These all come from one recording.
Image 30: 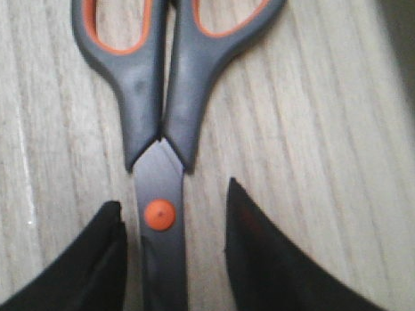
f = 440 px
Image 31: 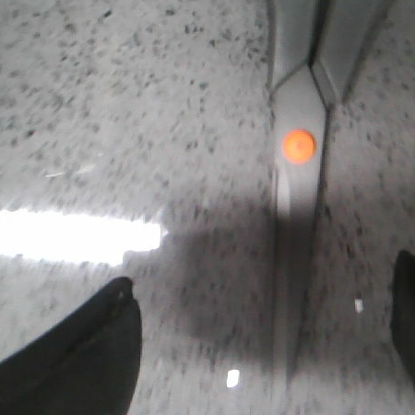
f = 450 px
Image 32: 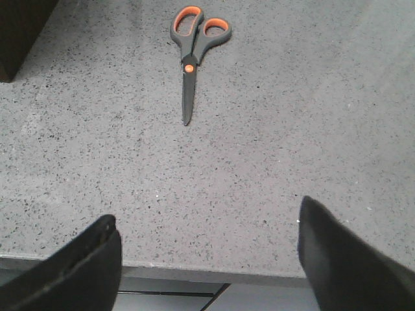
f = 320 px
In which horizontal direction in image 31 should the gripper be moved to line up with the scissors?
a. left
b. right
b
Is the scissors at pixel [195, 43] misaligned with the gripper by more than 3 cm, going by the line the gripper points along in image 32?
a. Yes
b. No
a
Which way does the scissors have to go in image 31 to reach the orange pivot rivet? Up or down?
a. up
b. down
b
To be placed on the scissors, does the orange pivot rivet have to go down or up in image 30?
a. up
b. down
a
